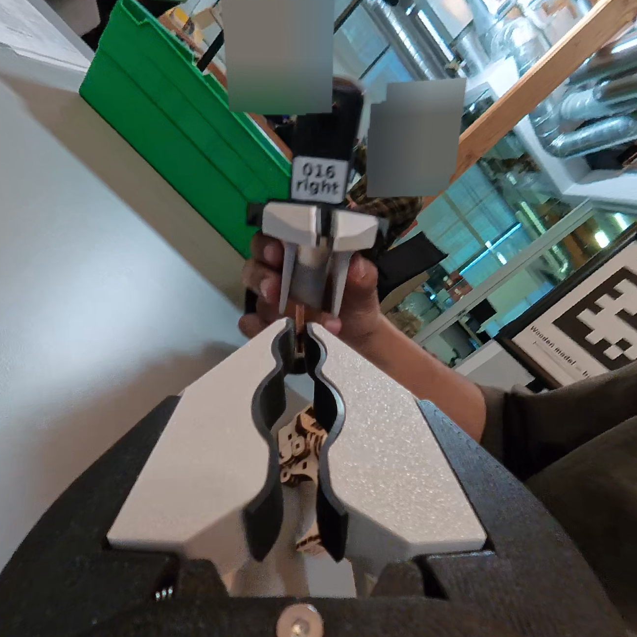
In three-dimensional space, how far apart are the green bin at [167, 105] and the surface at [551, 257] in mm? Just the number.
4834
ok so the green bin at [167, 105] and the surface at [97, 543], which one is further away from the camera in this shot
green bin at [167, 105]
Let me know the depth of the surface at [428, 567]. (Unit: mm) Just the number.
58
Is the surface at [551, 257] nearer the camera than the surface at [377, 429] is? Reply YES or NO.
NO
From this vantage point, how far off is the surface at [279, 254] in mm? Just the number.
253
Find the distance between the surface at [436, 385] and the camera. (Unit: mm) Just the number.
402
